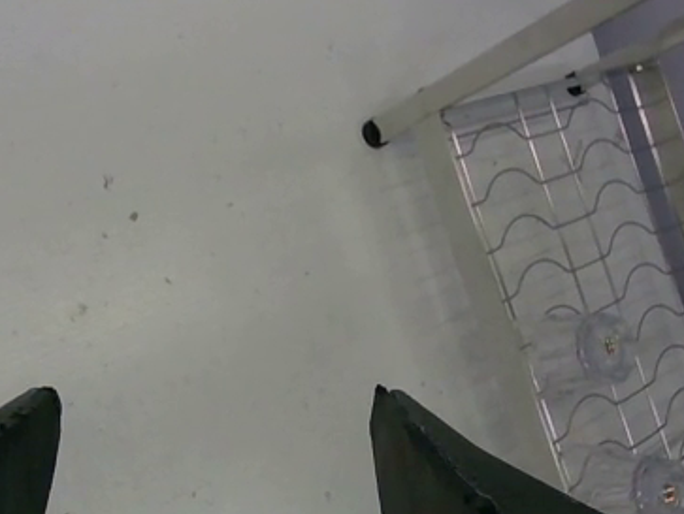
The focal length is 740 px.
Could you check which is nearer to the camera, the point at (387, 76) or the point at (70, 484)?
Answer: The point at (70, 484).
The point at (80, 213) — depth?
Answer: About 0.44 metres.
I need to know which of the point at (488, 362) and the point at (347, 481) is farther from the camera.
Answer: The point at (488, 362).
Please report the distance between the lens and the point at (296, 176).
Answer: About 0.54 metres.
